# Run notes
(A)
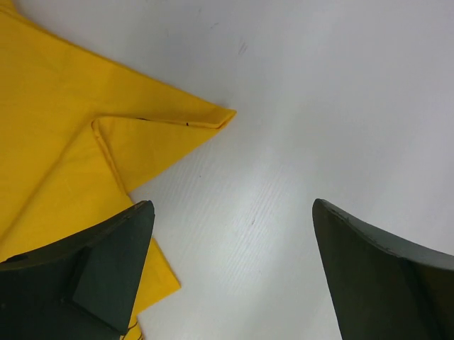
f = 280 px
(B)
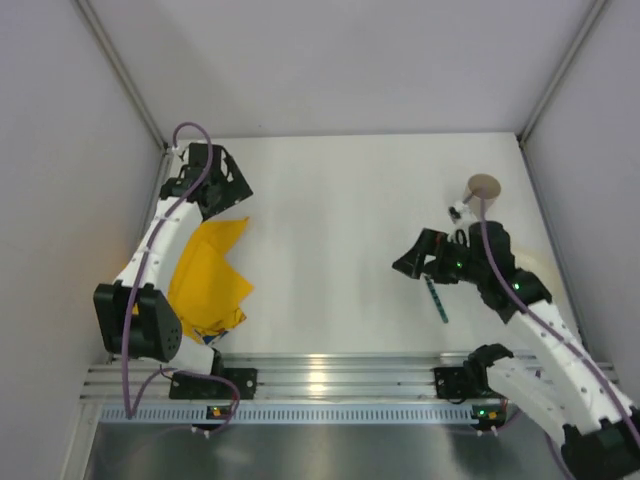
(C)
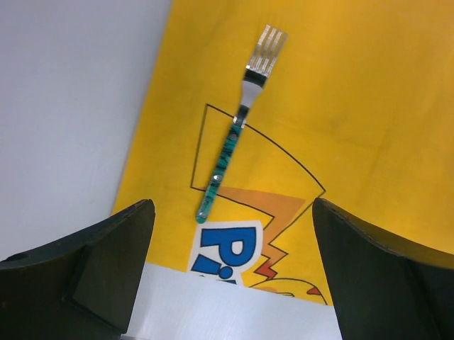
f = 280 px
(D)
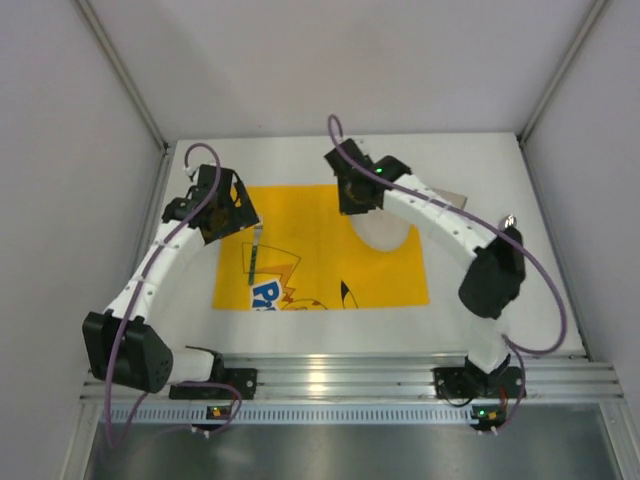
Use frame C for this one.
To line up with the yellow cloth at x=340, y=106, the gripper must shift right.
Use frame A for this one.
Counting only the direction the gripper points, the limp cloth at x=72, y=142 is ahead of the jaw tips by 11.3 cm.
